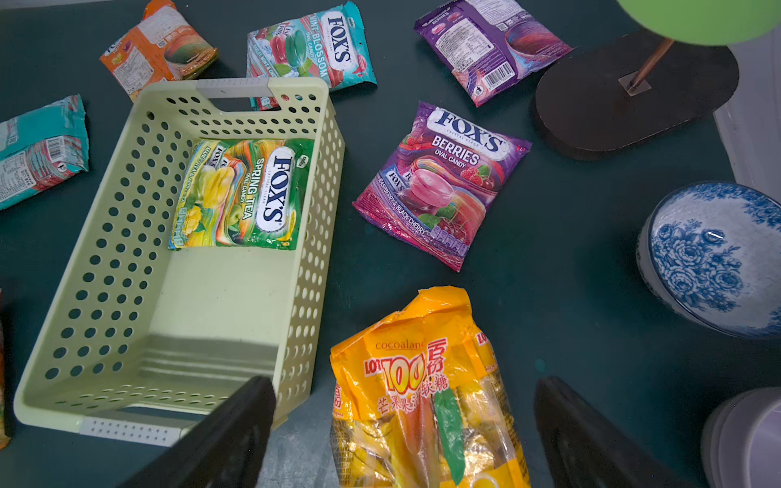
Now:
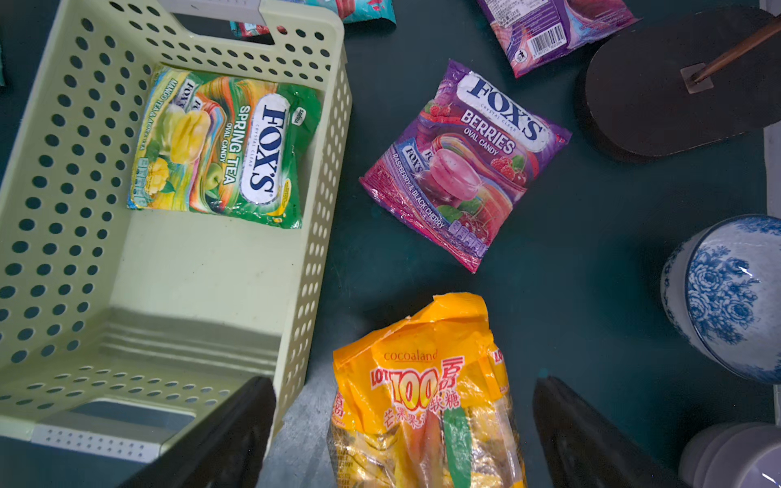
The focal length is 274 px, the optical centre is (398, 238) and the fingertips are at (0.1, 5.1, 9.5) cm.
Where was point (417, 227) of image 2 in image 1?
[404, 237]
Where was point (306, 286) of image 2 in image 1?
[306, 291]
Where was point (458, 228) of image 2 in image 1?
[438, 232]
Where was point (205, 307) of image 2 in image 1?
[225, 327]
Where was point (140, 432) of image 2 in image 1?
[166, 421]
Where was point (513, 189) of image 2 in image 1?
[483, 193]
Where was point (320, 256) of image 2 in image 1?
[320, 269]
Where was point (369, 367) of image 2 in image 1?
[362, 357]
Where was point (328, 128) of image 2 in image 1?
[320, 161]
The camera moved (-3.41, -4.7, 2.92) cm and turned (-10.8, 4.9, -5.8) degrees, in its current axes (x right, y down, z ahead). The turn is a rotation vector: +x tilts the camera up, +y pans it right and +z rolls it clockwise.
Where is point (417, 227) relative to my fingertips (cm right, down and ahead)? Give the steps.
Same point in image 1: (404, 237)
Lens distortion: small
Without the rotation = (404, 237) rotated by (10.8, -4.9, 5.8) degrees = (383, 184)
Disparity in y = 184 - 227 = -43 px
Pixels from centre = 184 - 238 = -54 px
Depth = (focal length · move down - pixels from centre · move ahead) / disparity = (274 · (-4.7) - (-54) · 2.92) / (-43) = (-1287.8 - (-157.68)) / (-43) = -1130.12 / (-43) = 26.3 cm
Right of the camera = (x - centre x) · depth / focal length = (417 - 398) · 26.3 / 274 = 1.8 cm
Down from the camera = (y - centre y) · depth / focal length = (227 - 238) · 26.3 / 274 = -1.1 cm
Offset = (right, down, depth) - fingertips = (1.8, -1.1, 26.3) - (0.1, 5.1, 9.5) = (1.7, -6.2, 16.8) cm
Would closing now pinch that exact spot? no
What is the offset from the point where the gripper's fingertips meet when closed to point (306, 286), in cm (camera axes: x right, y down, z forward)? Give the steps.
Same point in image 1: (306, 291)
Lens distortion: small
Without the rotation = (306, 291) rotated by (10.8, -4.9, 5.8) degrees = (278, 229)
Disparity in y = 229 - 286 = -57 px
Pixels from centre = 229 - 238 = -9 px
Depth = (focal length · move down - pixels from centre · move ahead) / disparity = (274 · (-4.7) - (-9) · 2.92) / (-57) = (-1287.8 - (-26.28)) / (-57) = -1261.52 / (-57) = 22.1 cm
Right of the camera ≈ -7.4 cm
Down from the camera ≈ 3.6 cm
Offset = (right, down, depth) - fingertips = (-7.4, 3.6, 22.1) - (0.1, 5.1, 9.5) = (-7.5, -1.5, 12.6) cm
Would closing now pinch that exact spot? no
